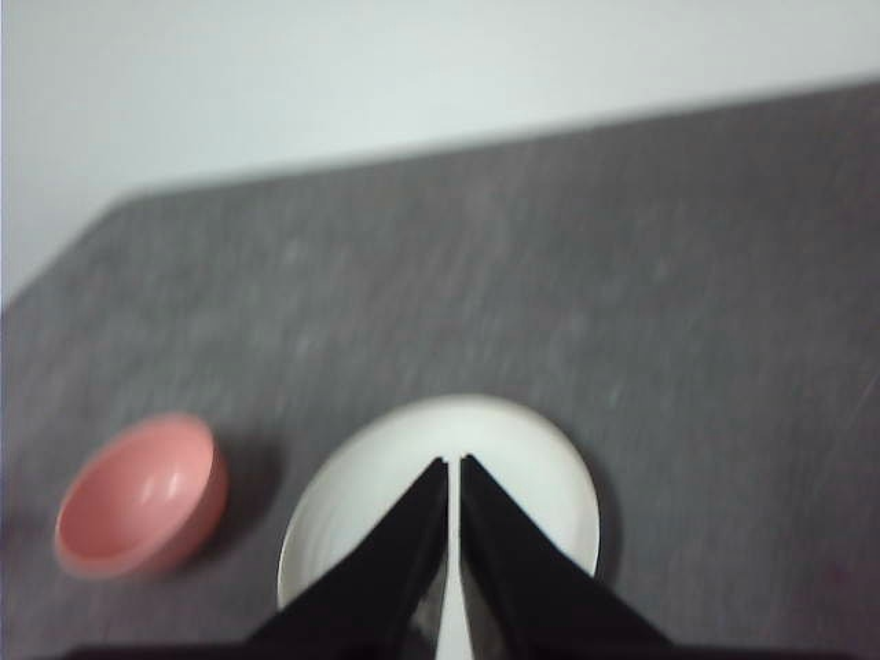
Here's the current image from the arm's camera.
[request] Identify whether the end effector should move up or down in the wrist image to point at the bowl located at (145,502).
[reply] down
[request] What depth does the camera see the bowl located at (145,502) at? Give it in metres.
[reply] 0.485
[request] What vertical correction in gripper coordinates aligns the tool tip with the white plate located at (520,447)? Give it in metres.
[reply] down 0.154
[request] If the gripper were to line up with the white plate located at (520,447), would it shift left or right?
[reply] right
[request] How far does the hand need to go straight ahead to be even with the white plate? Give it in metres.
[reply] 0.255
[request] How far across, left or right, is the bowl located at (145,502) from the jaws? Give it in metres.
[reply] left 0.238
